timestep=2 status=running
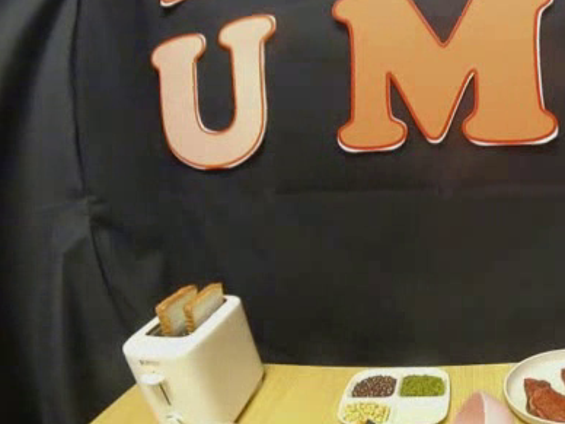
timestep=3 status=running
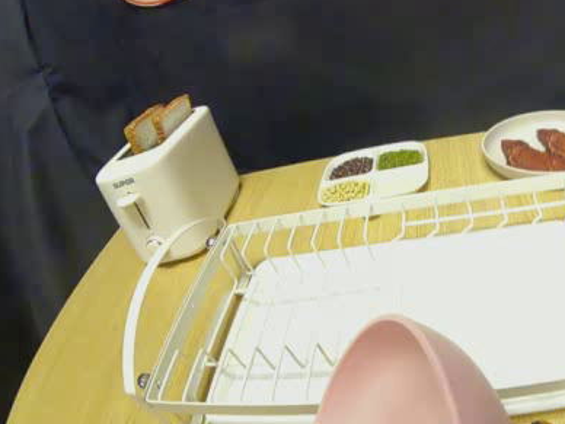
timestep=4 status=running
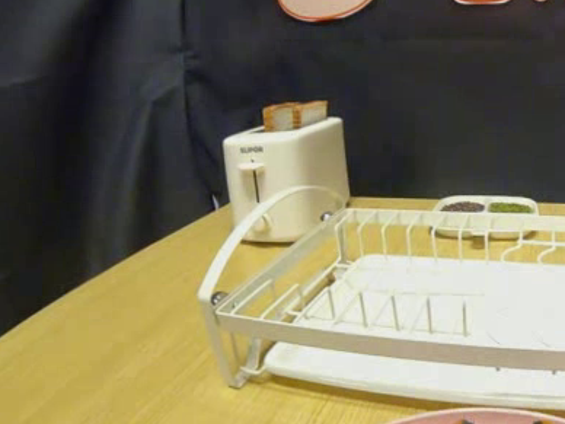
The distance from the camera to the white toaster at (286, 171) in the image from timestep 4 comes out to 59.4 centimetres.
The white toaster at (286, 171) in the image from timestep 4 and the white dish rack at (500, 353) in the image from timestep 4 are 40.7 centimetres apart.
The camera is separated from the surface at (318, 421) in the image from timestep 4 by 28.8 centimetres.
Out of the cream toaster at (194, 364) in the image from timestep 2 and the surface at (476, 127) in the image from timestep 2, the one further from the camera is the surface at (476, 127) in the image from timestep 2.
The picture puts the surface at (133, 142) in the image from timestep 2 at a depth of 95.7 centimetres.
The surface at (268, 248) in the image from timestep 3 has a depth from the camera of 57.8 centimetres.
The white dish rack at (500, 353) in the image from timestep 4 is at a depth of 23.1 centimetres.
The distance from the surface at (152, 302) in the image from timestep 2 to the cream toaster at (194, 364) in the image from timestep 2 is 48.2 centimetres.
